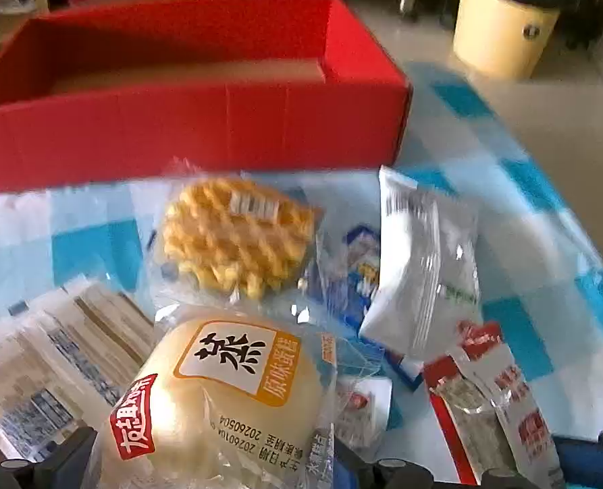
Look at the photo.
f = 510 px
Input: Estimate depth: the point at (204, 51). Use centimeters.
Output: Estimated at 40.7 centimeters.
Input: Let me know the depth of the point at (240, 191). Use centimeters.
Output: 28.8 centimeters from the camera.
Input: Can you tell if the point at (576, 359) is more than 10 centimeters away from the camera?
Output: Yes.
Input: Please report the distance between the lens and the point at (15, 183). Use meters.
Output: The depth is 0.297 meters.
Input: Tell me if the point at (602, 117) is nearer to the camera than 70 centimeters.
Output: No.
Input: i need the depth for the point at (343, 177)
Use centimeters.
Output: Approximately 34.9 centimeters.
